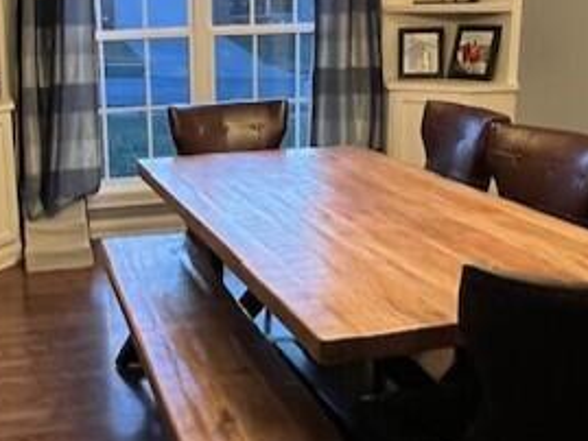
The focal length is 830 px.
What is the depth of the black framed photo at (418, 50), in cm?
465.6
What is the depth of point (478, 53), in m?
4.516
